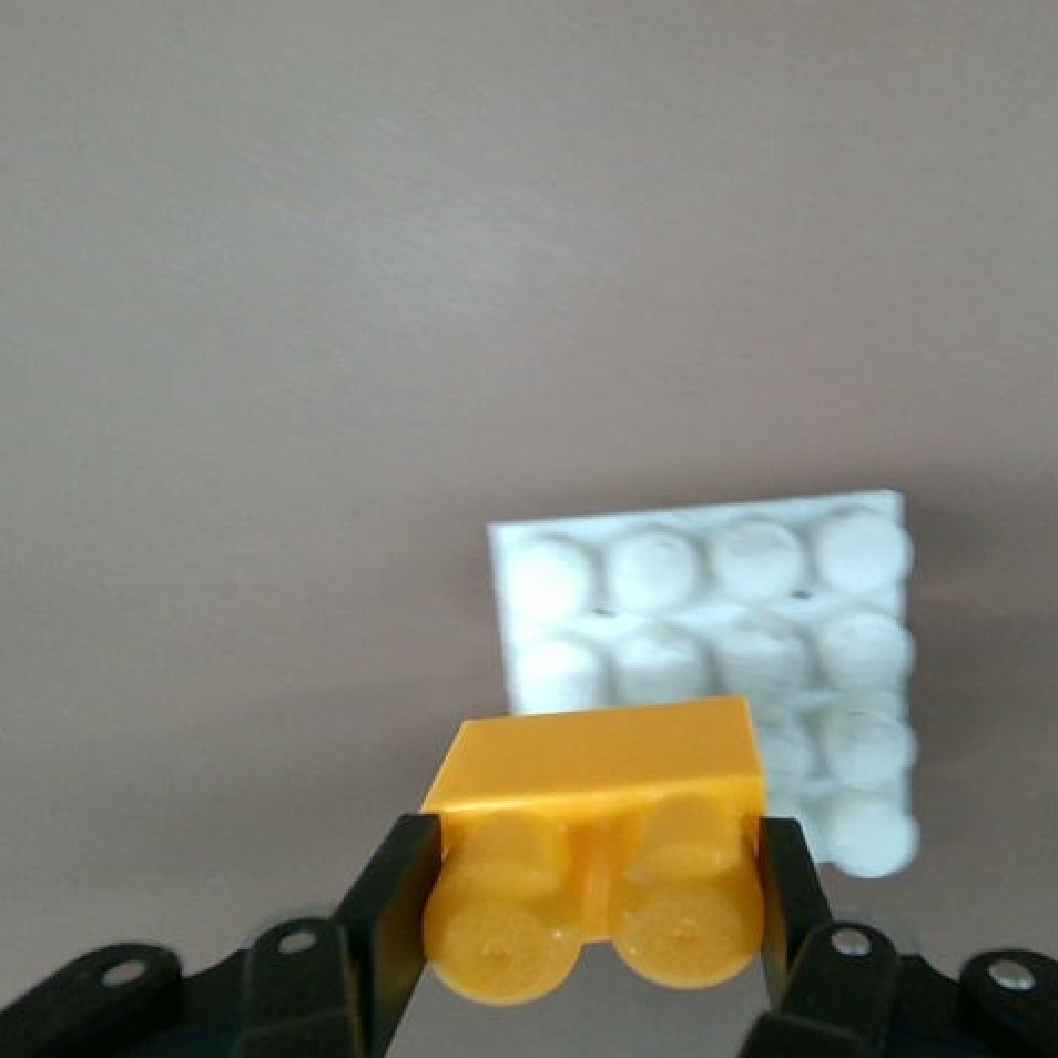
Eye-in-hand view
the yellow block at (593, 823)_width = 53 millimeters
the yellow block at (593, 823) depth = 155 millimeters
